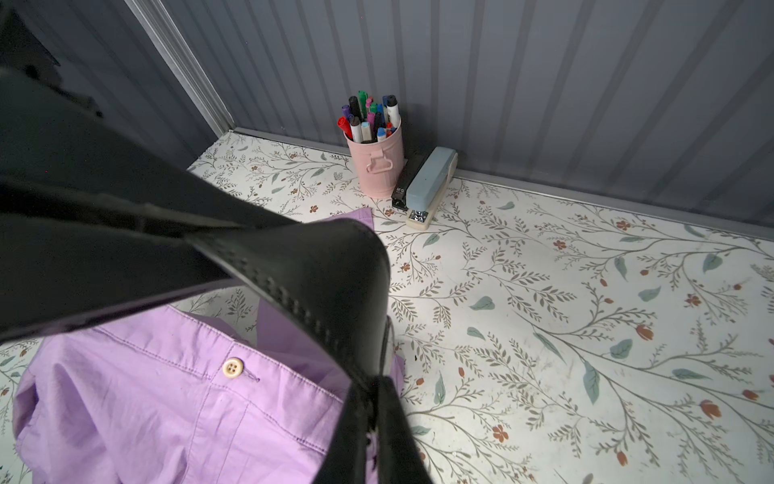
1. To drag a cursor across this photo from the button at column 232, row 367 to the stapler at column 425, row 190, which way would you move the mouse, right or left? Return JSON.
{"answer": "right"}
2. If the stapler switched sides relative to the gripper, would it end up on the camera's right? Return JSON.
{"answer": "no"}
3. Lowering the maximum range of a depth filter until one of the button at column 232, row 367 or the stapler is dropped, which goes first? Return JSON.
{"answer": "the stapler"}
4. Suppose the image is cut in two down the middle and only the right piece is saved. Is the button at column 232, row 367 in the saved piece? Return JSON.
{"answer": "no"}
